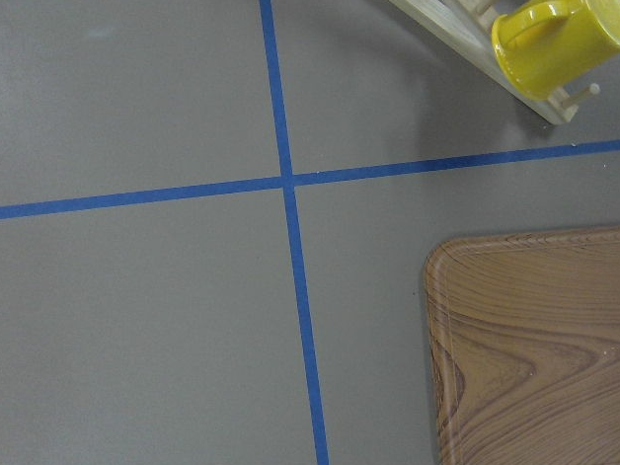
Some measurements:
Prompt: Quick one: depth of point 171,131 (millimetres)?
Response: About 382 mm.

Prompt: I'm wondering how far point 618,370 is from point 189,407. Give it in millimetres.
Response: Roughly 368 mm in a straight line.

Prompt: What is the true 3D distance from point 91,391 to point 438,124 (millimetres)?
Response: Straight line: 368 mm.

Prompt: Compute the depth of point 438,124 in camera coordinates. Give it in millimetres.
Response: That's 406 mm.

